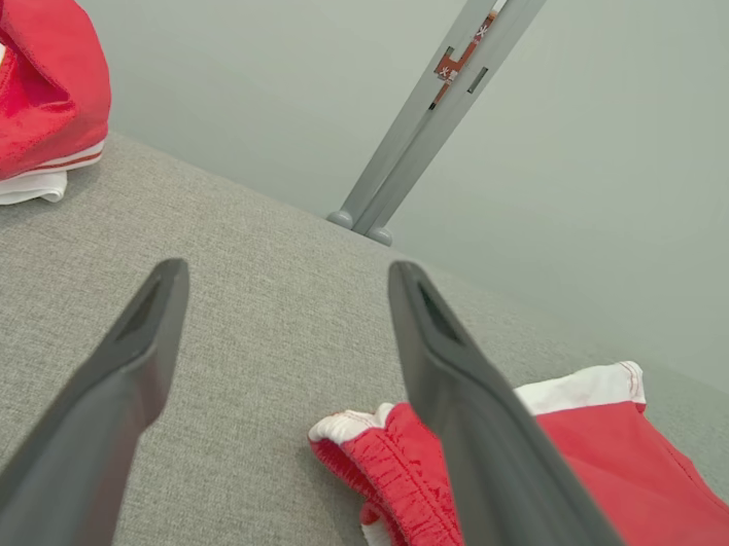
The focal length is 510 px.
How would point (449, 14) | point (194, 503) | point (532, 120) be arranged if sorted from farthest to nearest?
point (532, 120) → point (449, 14) → point (194, 503)

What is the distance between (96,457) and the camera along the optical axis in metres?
0.061

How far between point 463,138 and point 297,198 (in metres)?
0.241

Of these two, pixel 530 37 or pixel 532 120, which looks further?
pixel 532 120

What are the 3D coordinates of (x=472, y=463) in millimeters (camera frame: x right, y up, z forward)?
(14, -26, 74)

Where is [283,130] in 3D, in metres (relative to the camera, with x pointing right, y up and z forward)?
(-0.108, 0.194, 0.665)

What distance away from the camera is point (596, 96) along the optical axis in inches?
26.71

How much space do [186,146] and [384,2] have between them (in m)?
0.313

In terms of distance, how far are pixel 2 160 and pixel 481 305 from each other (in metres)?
0.369

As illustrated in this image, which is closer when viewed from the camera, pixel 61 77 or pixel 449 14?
pixel 61 77

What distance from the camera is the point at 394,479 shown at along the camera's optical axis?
0.650ft

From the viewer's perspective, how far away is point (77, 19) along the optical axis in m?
0.273

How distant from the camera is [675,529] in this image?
306 mm

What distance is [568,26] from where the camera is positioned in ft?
2.046

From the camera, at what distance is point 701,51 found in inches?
25.87

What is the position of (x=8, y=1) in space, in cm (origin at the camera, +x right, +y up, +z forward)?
(-19.4, 15.1, 23.8)

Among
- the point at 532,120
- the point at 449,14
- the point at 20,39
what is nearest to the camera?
the point at 20,39

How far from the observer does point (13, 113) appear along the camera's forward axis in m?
0.228

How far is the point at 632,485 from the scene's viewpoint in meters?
0.327

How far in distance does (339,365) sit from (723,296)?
0.840 m

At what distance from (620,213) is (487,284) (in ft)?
0.683

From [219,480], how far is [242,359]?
0.065 metres

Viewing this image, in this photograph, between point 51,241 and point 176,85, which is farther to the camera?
point 176,85
